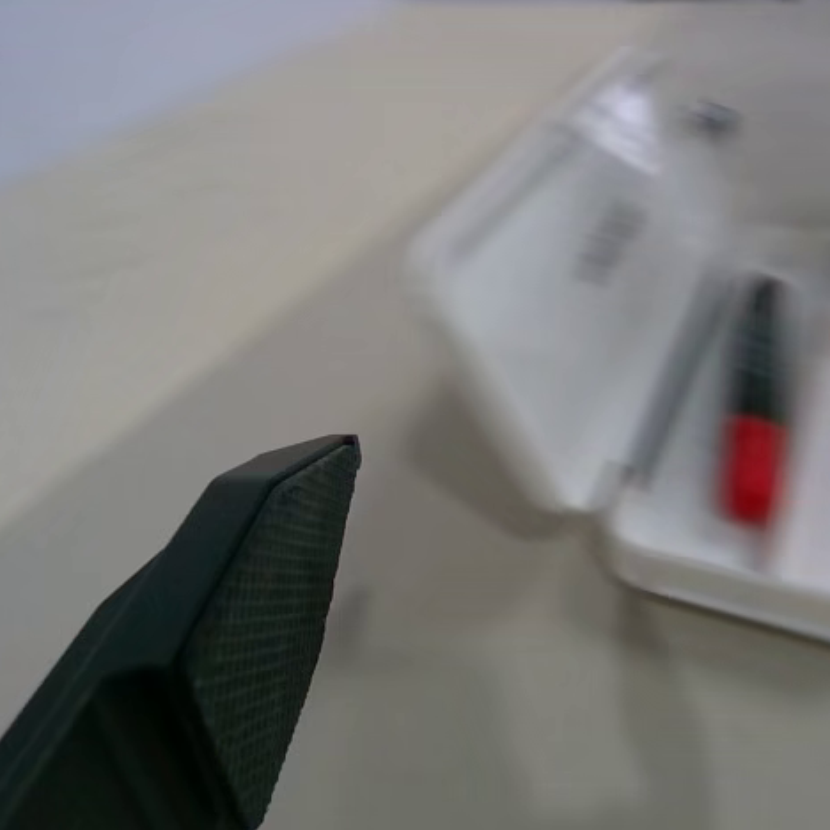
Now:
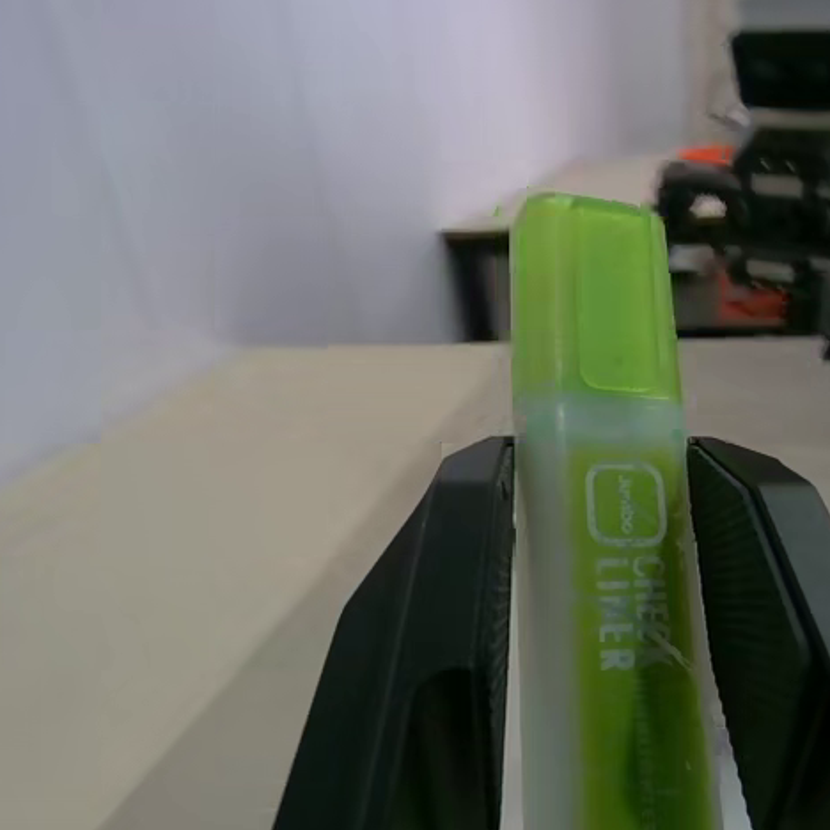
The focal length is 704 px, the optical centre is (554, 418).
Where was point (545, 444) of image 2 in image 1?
moved
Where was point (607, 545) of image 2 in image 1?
moved
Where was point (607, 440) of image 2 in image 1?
moved
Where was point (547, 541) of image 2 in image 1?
moved
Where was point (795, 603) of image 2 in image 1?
on the gripper
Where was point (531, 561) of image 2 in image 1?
moved
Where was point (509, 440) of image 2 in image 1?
on the gripper
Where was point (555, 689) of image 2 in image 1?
moved
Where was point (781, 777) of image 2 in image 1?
on the gripper
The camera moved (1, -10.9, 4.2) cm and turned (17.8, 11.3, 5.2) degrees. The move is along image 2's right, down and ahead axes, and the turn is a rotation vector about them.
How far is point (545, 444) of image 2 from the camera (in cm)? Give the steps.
In image 1: it moved, so can't triangulate
Depth by eye ≈ 9.5 cm
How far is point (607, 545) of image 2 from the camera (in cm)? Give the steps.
In image 1: it moved, so can't triangulate
Depth by eye ≈ 8.8 cm
